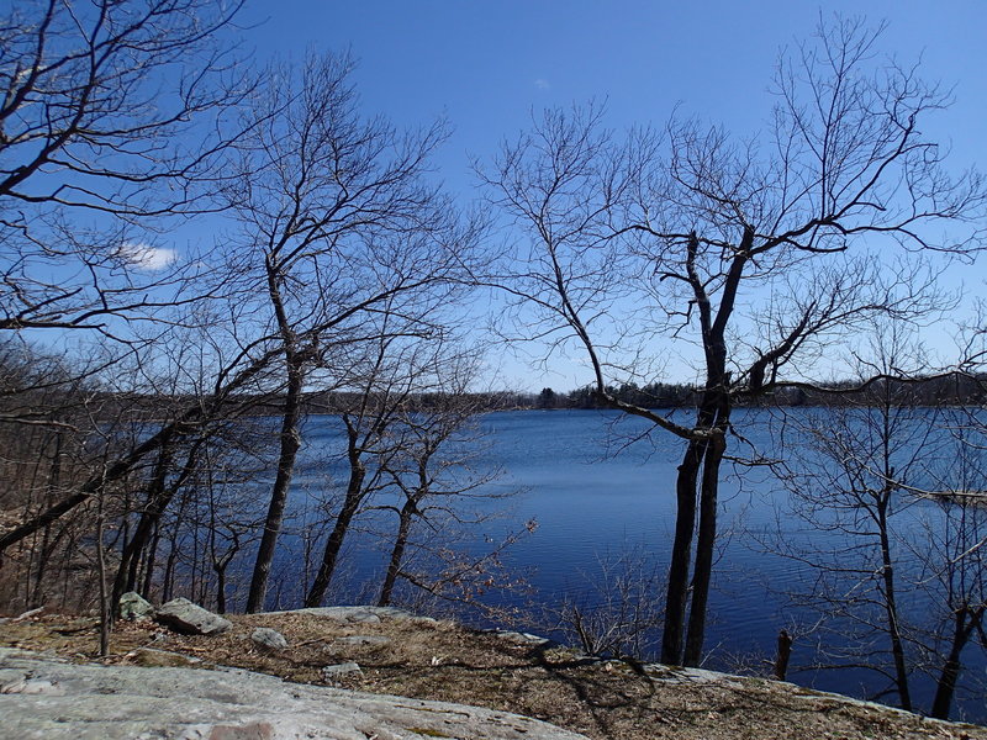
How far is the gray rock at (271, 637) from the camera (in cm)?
632.8
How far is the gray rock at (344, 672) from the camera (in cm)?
553.9
